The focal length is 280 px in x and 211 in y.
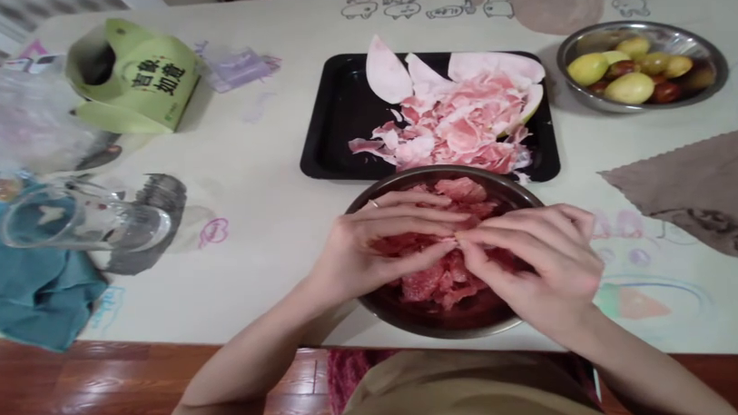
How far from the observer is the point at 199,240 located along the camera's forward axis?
415 millimetres

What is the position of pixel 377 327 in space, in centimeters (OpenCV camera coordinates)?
(1.1, 17.7, 32.9)

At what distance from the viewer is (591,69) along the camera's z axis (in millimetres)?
327

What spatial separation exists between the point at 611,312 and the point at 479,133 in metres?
0.298

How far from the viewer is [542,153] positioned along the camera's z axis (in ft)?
1.081

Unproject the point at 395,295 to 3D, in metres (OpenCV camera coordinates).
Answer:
(0.029, 0.119, 0.301)

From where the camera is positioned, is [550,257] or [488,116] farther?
[488,116]

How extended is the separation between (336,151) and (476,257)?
294 millimetres

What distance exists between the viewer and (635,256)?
30.0 cm

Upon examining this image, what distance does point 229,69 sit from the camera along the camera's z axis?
1.602 ft

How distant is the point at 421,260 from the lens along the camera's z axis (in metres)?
0.217

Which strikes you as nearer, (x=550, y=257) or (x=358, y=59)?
(x=550, y=257)

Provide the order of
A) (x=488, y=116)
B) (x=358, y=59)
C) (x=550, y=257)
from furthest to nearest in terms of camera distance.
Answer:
(x=358, y=59) → (x=488, y=116) → (x=550, y=257)

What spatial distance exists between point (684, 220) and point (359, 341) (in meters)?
0.418

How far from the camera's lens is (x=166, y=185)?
0.458m

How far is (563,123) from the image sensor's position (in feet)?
1.197

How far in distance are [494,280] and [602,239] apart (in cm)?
21.6

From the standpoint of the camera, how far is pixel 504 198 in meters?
0.300

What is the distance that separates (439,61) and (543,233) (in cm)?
45.1

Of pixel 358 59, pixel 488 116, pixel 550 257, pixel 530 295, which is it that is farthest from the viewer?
pixel 358 59

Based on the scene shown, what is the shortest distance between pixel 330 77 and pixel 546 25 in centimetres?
38.7

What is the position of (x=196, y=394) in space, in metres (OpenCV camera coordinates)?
(-0.157, 0.228, 0.298)
